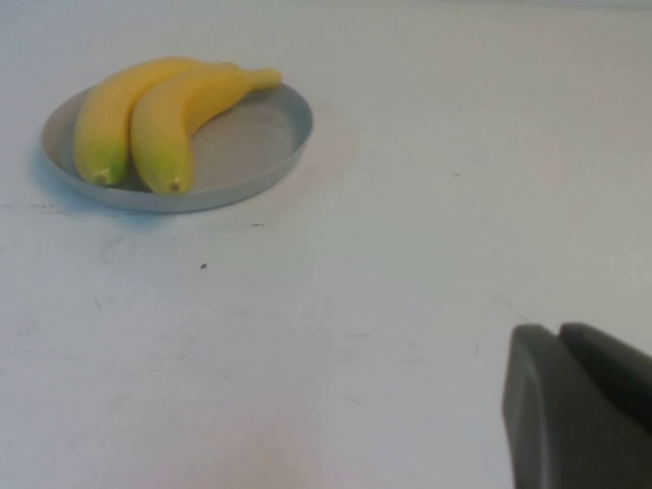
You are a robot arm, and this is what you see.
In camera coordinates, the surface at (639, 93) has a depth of 20 in.
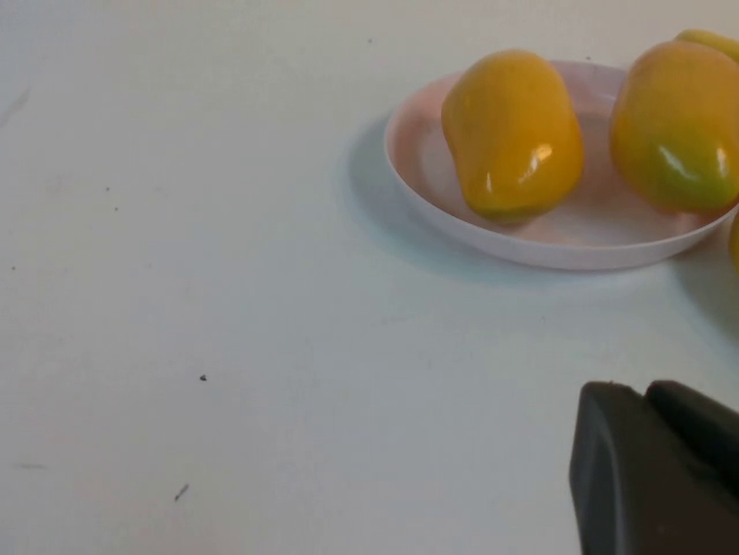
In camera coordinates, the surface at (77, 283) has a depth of 13 in.
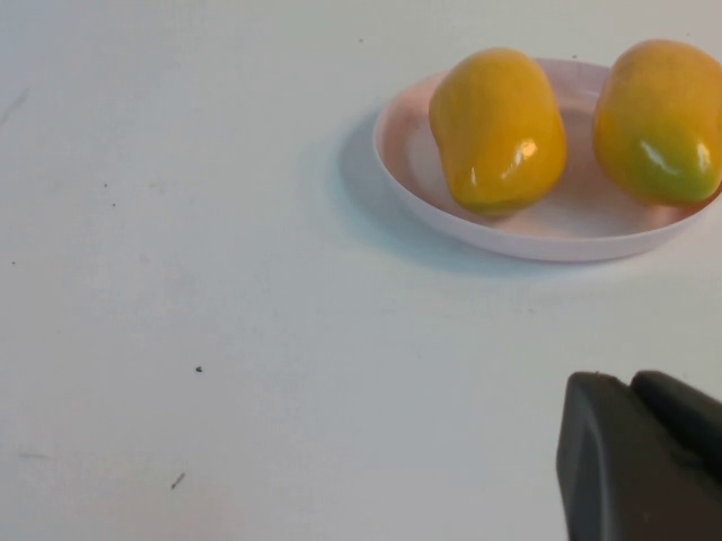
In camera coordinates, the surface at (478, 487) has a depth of 9 in.
